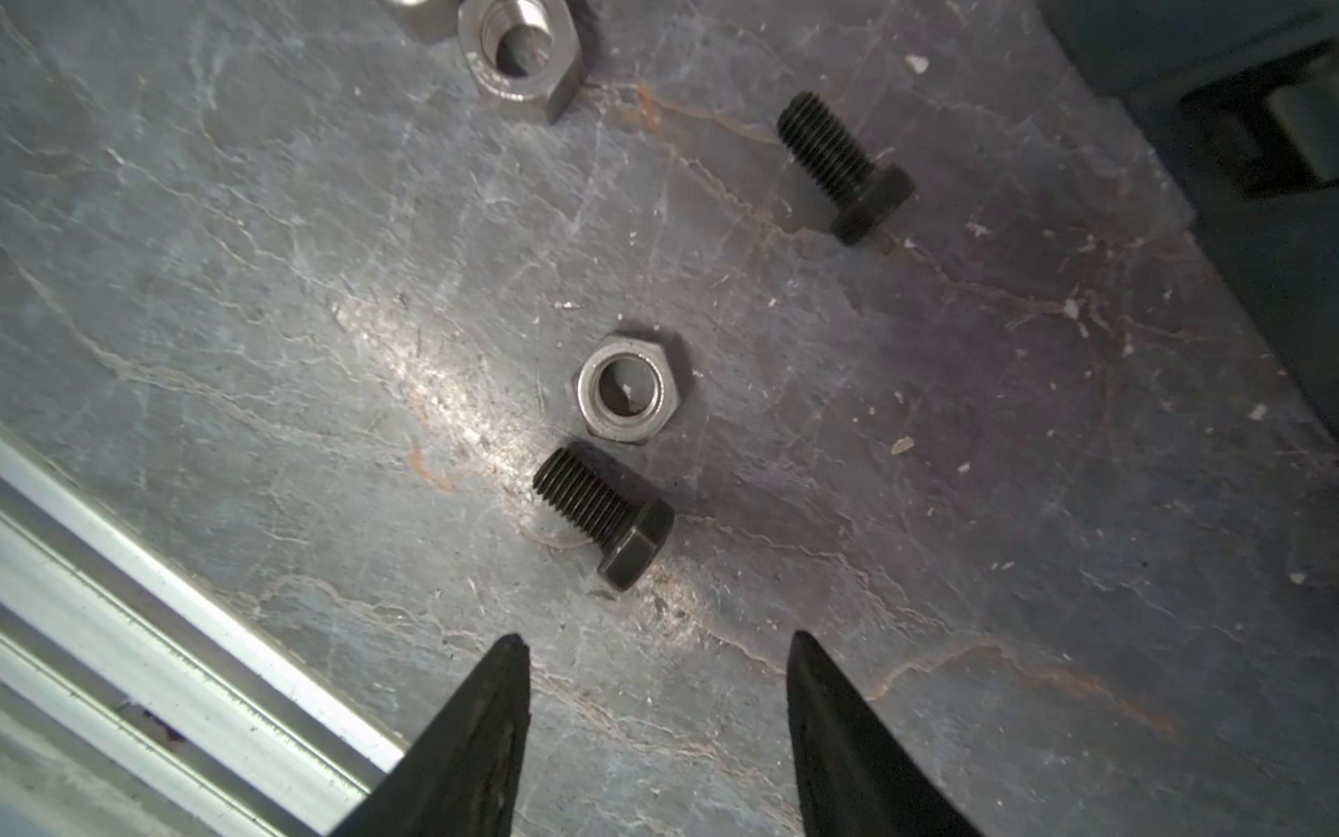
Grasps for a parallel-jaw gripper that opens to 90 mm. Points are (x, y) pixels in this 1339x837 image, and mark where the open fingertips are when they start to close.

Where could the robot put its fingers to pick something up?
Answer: [[762, 237], [882, 112]]

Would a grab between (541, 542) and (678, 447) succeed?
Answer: Yes

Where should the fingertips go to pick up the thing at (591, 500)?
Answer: [[497, 386], [691, 610]]

